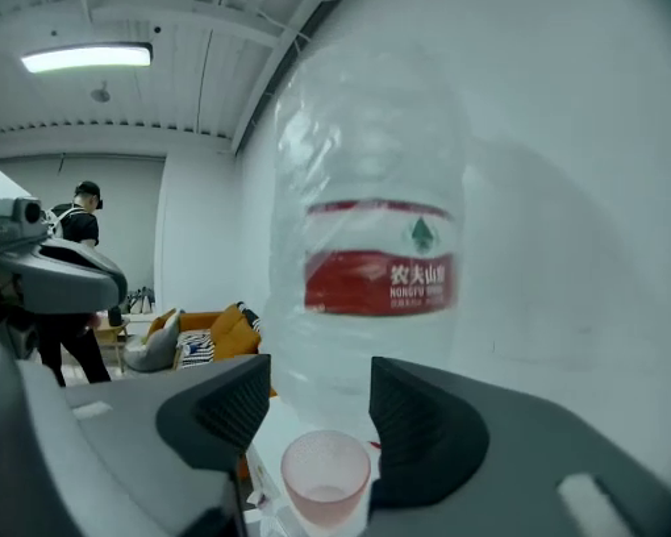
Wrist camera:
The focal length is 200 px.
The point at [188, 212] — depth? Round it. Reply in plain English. The photo places the point at [188, 212] at a depth of 2.2 metres.
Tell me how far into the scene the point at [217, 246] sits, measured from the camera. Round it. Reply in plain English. The point at [217, 246] sits 2.4 metres from the camera.
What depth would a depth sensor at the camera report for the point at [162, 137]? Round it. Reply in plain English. In camera coordinates, the point at [162, 137] has a depth of 1.8 metres.
